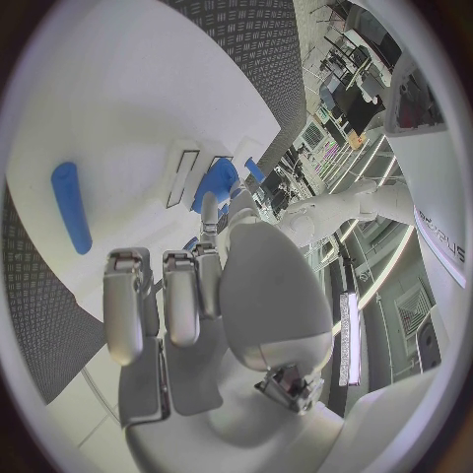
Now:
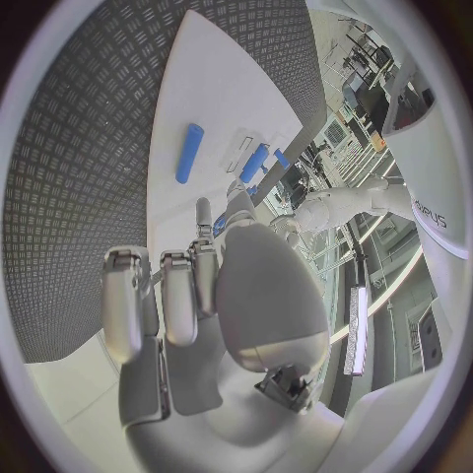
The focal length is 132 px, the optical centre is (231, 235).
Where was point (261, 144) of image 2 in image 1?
[217, 157]
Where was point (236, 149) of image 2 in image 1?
[172, 173]
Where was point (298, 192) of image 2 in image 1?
[278, 197]
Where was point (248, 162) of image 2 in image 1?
[201, 185]
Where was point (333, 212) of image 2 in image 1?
[319, 225]
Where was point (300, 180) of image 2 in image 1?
[280, 185]
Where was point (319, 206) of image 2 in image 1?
[303, 220]
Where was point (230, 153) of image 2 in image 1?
[166, 179]
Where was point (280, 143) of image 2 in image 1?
[252, 150]
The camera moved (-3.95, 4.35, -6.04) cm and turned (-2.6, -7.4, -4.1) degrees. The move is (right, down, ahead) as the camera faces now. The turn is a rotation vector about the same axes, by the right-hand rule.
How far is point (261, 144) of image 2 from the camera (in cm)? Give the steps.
Match in image 1: (217, 157)
Lens distortion: too large to triangulate
Depth by eye ≈ 18.2 cm
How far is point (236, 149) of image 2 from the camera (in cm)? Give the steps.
Match in image 1: (172, 173)
Lens distortion: too large to triangulate
Depth by eye ≈ 16.4 cm
